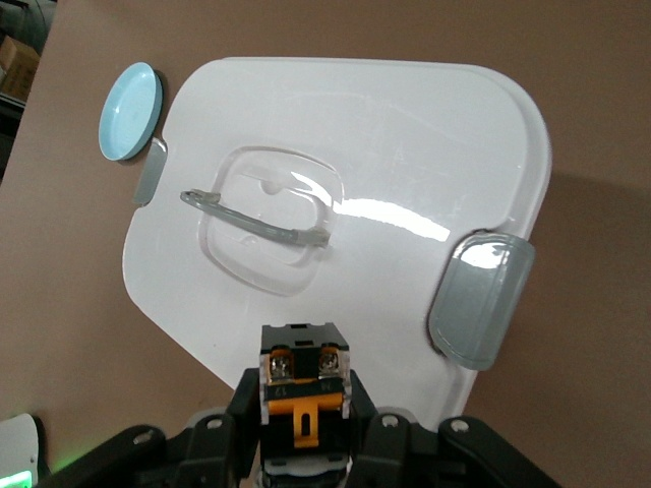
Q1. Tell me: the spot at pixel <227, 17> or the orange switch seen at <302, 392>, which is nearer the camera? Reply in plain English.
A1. It's the orange switch seen at <302, 392>.

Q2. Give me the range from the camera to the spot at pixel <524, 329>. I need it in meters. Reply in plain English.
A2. About 0.31 m from the camera.

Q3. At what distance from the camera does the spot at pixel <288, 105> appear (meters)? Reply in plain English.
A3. 0.28 m from the camera.

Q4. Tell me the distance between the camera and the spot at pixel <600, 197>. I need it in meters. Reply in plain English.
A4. It's roughly 0.30 m from the lens.

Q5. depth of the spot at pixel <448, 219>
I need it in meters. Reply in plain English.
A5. The camera is 0.20 m from the spot at pixel <448, 219>.

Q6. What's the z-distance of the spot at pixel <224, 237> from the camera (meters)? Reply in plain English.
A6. It's 0.30 m away.

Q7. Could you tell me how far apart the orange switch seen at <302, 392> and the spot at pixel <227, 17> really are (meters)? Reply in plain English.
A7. Estimated: 0.65 m.

